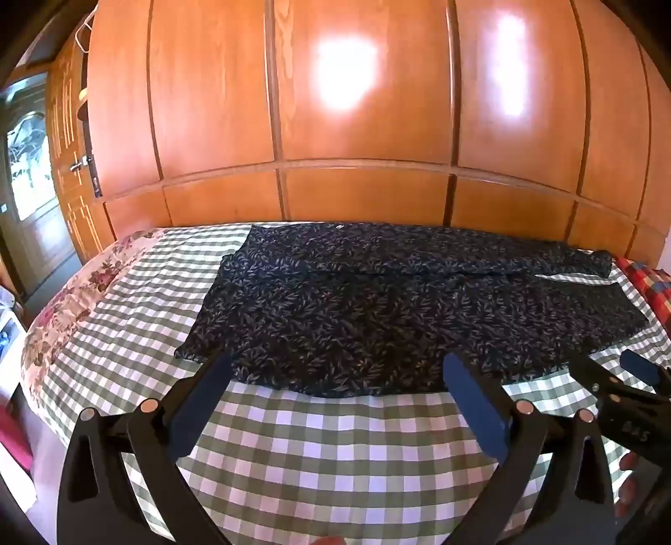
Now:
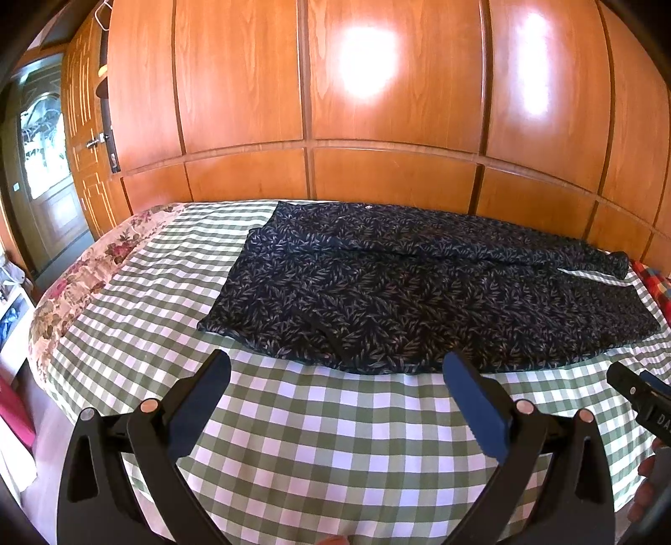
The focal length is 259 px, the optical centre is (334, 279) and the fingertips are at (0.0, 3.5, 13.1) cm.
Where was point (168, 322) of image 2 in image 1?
[148, 350]
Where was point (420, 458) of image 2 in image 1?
[384, 478]
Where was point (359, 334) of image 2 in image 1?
[324, 358]
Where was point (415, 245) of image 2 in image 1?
[383, 264]
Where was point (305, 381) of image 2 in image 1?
[274, 406]
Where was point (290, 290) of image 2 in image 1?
[260, 317]
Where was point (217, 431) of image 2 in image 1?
[194, 453]
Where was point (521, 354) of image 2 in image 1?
[492, 369]
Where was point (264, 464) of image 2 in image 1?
[237, 484]
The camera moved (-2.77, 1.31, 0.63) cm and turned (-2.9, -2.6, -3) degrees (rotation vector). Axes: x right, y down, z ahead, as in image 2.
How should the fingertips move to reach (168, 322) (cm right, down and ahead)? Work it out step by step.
Same point in image 1: (148, 350)
Lens distortion: too large to triangulate
Depth by eye ≈ 28.1 cm
Right of the camera ≈ -21.6 cm
Down from the camera ≈ 5.5 cm
From the fingertips = (right, down, depth) - fingertips = (-21.6, 5.5, 28.1) - (0.0, 3.5, 13.1) = (-21.6, 2.0, 15.0) cm
Between the fingers? no
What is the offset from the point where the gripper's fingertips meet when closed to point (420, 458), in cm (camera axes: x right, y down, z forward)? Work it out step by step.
Same point in image 1: (384, 478)
Lens distortion: too large to triangulate
Depth by eye ≈ 16.1 cm
Right of the camera ≈ 6.8 cm
Down from the camera ≈ 14.3 cm
From the fingertips = (right, down, depth) - fingertips = (6.8, 14.3, 16.1) - (0.0, 3.5, 13.1) = (6.8, 10.8, 3.0) cm
Between the fingers? no
